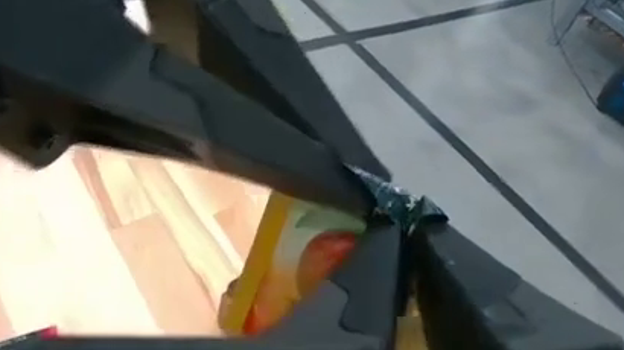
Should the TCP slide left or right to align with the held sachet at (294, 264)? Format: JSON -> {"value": "left"}
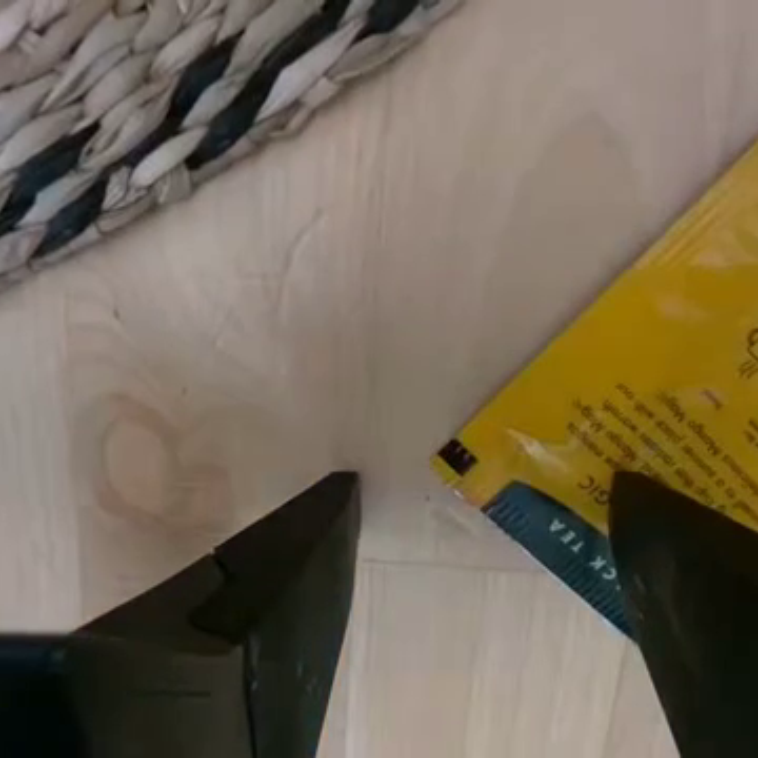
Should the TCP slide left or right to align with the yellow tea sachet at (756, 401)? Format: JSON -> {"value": "right"}
